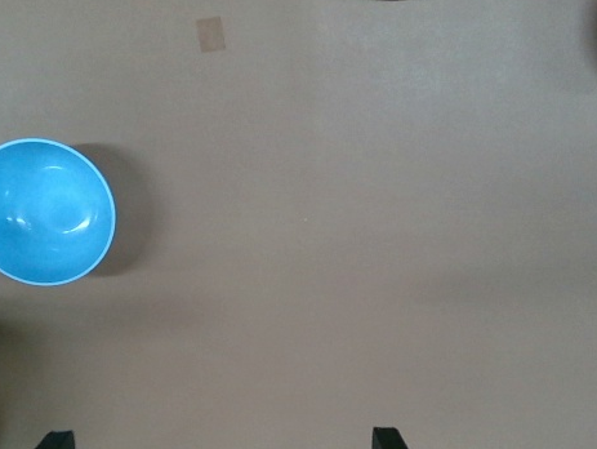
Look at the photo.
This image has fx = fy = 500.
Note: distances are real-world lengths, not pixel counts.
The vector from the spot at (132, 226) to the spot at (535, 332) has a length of 45.8 cm.
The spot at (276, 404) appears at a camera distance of 55.3 cm.
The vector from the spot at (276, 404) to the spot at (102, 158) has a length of 32.5 cm.
